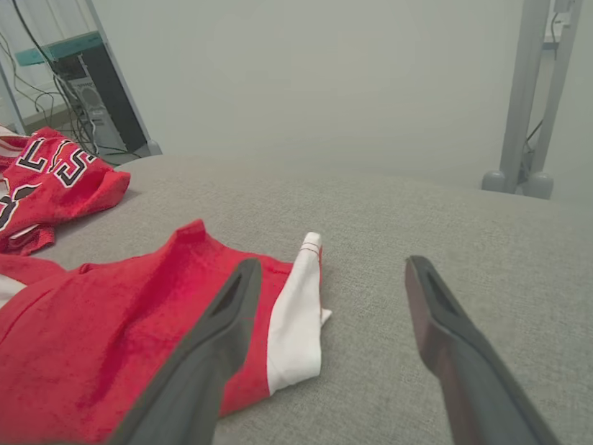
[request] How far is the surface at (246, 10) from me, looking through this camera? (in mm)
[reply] Around 661 mm.
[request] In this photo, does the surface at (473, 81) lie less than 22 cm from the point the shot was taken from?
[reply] No.
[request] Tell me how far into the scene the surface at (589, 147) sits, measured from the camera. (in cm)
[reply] Around 49.5 cm.
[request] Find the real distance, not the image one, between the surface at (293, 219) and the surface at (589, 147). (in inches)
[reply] Around 19.0 in.
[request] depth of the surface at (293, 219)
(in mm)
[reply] Around 349 mm.
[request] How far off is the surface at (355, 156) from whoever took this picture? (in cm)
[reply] Around 72.6 cm.
